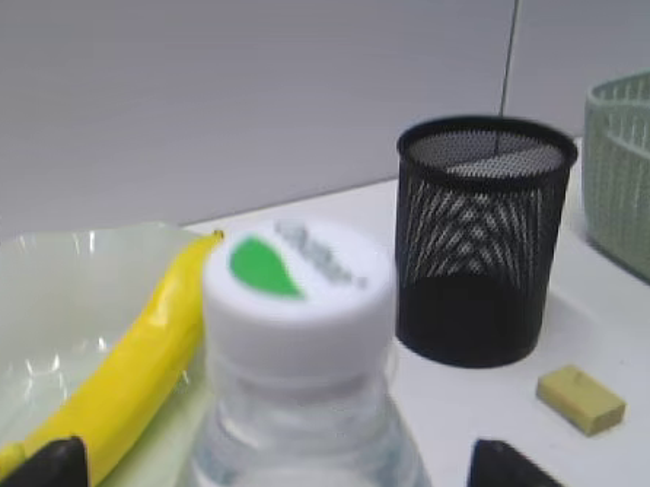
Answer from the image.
Rotate the picture 90 degrees clockwise: which edge, bottom or top, is the yellow eraser now closer to?
Answer:
bottom
Moving the yellow banana only sideways to close the gap with the yellow eraser, does it go left or right?
Answer:
right
Would someone who claims the yellow banana lies right of the image centre be mistaken?
Answer:
yes
